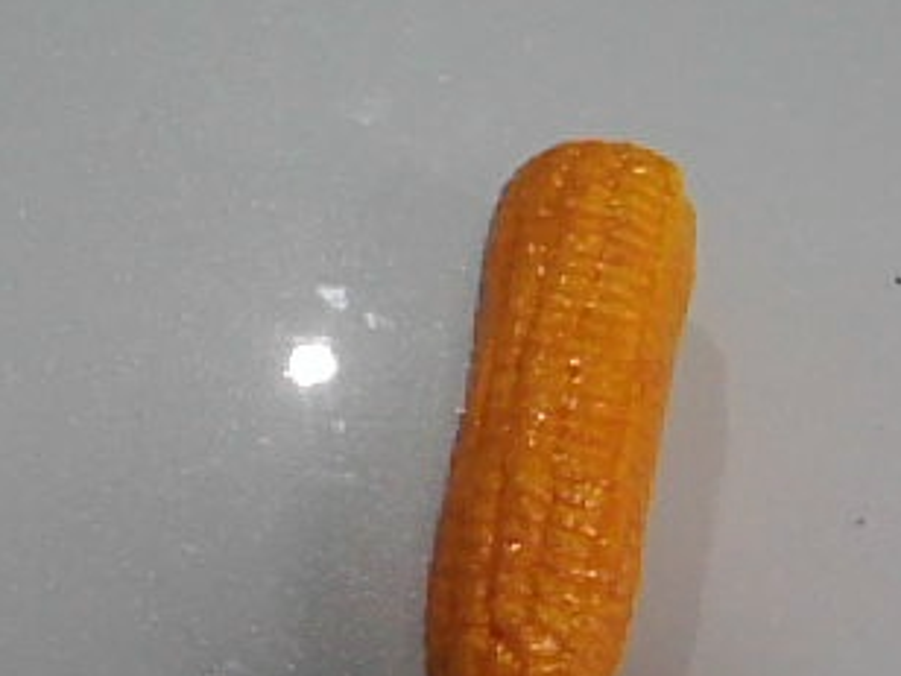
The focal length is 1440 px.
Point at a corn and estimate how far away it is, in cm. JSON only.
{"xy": [586, 276], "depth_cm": 28.1}
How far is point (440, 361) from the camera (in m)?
0.322
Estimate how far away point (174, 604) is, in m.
0.290
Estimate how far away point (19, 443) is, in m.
0.307
